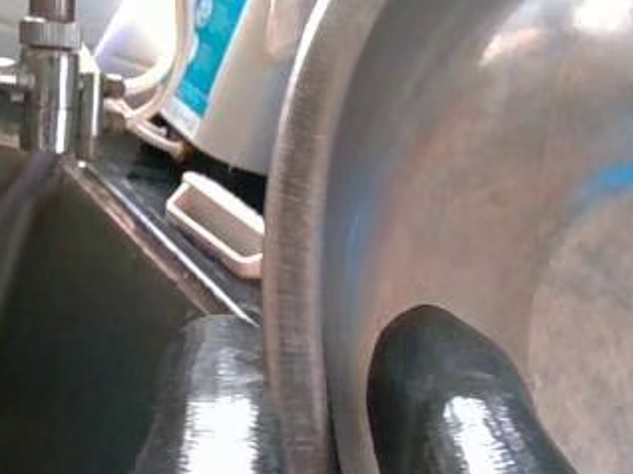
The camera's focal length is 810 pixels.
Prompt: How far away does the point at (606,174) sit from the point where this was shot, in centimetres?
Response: The camera is 15.8 cm from the point at (606,174).

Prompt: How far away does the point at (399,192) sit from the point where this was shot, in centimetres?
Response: The camera is 12.6 cm from the point at (399,192).

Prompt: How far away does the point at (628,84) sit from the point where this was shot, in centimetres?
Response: The camera is 16.4 cm from the point at (628,84).

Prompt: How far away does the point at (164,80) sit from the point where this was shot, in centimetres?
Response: The camera is 37.4 cm from the point at (164,80).

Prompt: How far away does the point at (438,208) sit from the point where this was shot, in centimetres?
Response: The camera is 13.2 cm from the point at (438,208).

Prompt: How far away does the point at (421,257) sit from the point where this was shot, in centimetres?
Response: The camera is 12.7 cm from the point at (421,257).

